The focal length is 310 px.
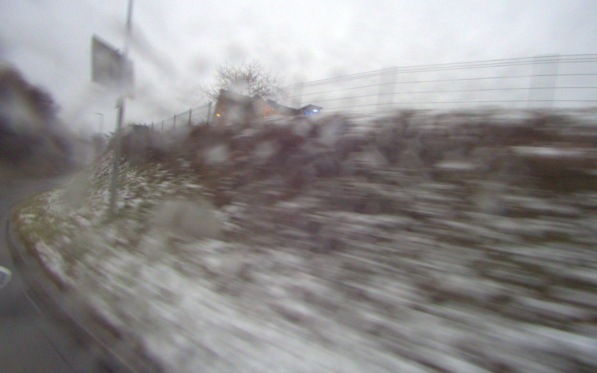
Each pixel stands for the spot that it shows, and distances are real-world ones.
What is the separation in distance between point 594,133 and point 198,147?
7.63 m

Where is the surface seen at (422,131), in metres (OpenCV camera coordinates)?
(1.76, -0.87, 4.38)

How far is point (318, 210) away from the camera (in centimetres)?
405

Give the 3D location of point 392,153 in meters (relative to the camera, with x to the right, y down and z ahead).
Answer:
(1.32, -0.57, 4.39)

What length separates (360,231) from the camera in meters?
3.57

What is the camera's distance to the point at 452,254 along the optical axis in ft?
9.99

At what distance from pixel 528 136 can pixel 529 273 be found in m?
1.98

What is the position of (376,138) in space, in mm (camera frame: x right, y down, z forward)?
(1166, -829, 4676)

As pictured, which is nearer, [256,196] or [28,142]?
[256,196]

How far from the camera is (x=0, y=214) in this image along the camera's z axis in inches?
319

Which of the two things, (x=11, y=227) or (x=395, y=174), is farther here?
(x=11, y=227)

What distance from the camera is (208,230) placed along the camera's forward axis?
466 cm

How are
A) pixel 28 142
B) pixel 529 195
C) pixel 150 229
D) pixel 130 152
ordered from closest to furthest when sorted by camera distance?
pixel 529 195
pixel 150 229
pixel 130 152
pixel 28 142

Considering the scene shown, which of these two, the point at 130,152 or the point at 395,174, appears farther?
the point at 130,152

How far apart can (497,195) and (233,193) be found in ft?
12.5

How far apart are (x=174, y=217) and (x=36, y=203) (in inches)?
243

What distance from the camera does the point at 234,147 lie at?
6.68 meters

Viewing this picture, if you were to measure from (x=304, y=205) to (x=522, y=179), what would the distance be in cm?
256

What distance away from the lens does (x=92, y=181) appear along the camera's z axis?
12684 mm

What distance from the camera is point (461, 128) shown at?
4123 mm

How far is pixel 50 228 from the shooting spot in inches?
228

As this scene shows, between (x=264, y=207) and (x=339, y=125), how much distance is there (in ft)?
6.33

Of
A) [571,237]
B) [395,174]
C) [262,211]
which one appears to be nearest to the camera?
[571,237]
